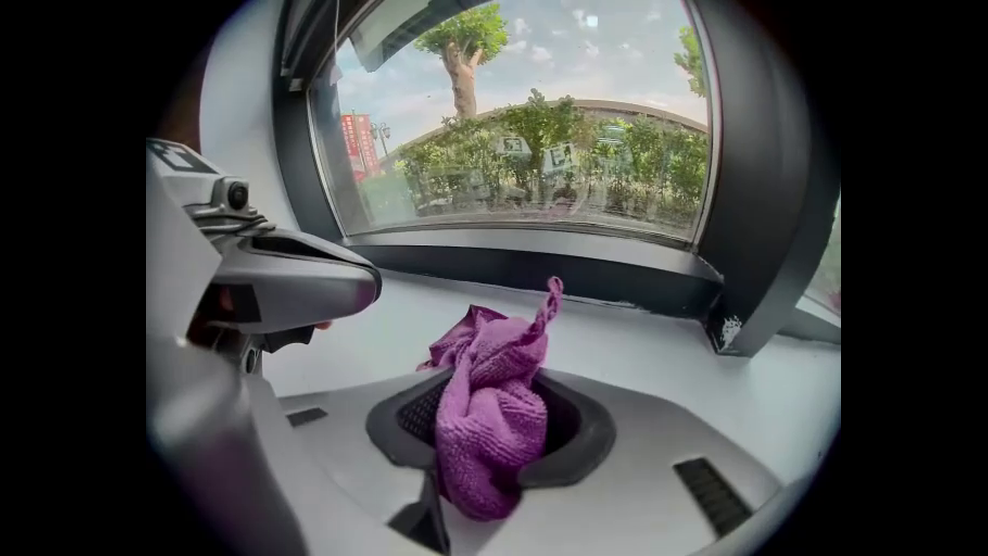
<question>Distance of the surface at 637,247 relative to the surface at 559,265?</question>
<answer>about 9.2 centimeters</answer>
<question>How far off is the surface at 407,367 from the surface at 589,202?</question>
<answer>about 26.7 centimeters</answer>
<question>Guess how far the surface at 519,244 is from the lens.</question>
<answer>about 16.5 centimeters</answer>
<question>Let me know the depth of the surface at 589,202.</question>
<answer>about 17.5 centimeters</answer>
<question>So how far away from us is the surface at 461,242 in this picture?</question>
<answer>about 18.9 centimeters</answer>
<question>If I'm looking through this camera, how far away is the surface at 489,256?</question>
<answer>about 17.2 centimeters</answer>
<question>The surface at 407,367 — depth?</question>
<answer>about 12.7 centimeters</answer>
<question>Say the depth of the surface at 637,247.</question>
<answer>about 13.8 centimeters</answer>
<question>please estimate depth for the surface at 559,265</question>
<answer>about 14.6 centimeters</answer>
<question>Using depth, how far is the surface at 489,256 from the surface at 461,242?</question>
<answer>about 4.3 centimeters</answer>
